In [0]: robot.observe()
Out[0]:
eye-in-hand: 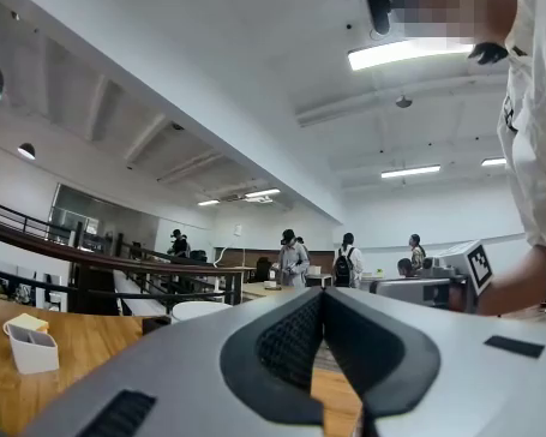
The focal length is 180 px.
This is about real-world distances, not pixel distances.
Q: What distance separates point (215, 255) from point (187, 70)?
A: 7.06 m
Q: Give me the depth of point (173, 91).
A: 1.27 m
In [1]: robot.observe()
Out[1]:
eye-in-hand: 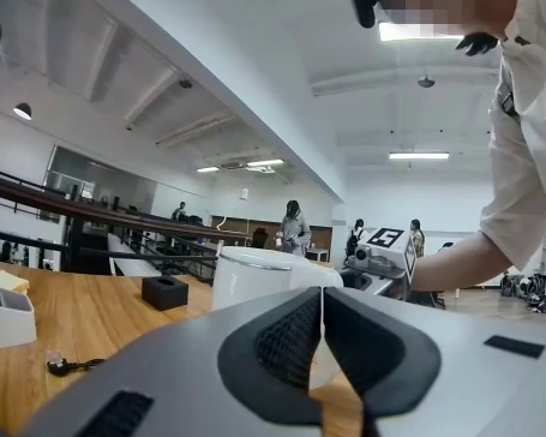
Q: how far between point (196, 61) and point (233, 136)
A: 3.97 m
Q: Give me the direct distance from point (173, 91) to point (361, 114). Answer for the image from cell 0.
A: 2.77 m
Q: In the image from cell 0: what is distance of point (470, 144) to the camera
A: 2.28 m
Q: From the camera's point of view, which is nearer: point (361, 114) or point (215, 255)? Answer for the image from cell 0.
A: point (361, 114)
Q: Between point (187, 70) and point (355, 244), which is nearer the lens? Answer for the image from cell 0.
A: point (187, 70)
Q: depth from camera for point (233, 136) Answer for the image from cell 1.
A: 4.89 m
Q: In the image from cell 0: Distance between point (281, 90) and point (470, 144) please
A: 4.26 m
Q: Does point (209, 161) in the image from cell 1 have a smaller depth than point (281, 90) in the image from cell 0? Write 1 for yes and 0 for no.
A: 0
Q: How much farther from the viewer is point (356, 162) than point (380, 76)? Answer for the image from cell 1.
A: 2.59 m
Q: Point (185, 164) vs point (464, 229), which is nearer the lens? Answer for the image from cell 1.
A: point (464, 229)
